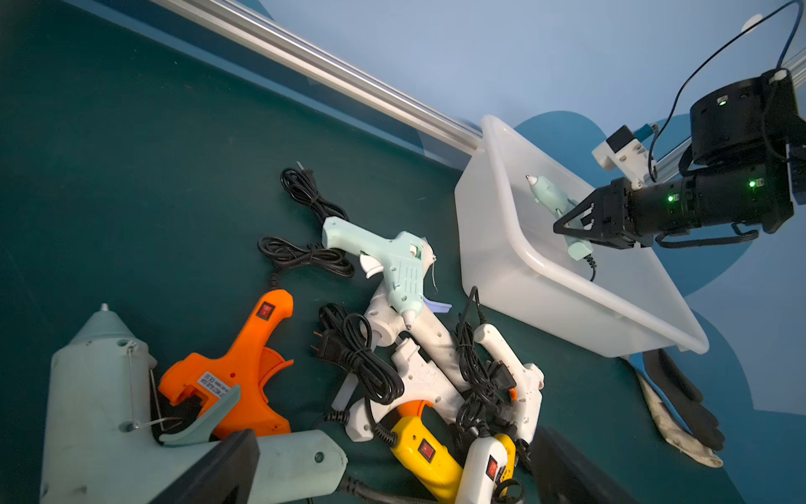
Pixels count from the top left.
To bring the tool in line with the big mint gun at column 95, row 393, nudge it left.
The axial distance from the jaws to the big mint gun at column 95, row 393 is 4.2 cm.
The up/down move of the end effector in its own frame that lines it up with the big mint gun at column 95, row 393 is 3.5 cm down.
